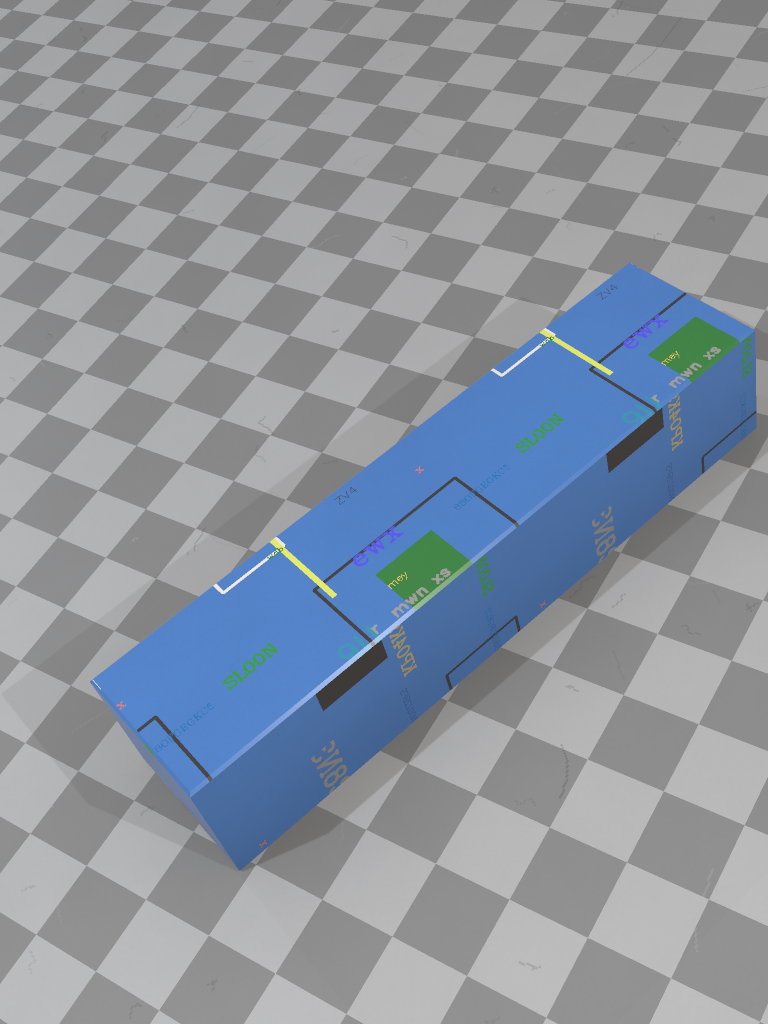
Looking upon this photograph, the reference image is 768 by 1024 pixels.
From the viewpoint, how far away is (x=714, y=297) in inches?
16.61

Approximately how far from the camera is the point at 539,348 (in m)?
0.37

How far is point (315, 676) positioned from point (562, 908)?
0.08m

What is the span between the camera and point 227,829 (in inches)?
12.57

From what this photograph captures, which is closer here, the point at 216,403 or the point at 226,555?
the point at 226,555

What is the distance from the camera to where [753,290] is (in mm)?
420

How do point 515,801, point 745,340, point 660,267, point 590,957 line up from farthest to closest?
point 660,267, point 745,340, point 515,801, point 590,957

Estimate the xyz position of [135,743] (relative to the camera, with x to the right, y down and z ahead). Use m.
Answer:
(-0.062, 0.058, 0.342)

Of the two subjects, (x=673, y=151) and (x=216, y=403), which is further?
(x=673, y=151)

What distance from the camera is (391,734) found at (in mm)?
344

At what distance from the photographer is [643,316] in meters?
0.37

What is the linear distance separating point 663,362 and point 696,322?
16 mm

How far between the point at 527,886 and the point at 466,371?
0.17 metres

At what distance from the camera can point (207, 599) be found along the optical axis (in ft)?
1.11

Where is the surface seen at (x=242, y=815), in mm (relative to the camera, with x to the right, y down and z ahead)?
(-33, 71, 320)

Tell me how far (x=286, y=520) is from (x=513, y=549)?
0.09 metres

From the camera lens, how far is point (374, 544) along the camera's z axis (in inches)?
13.27
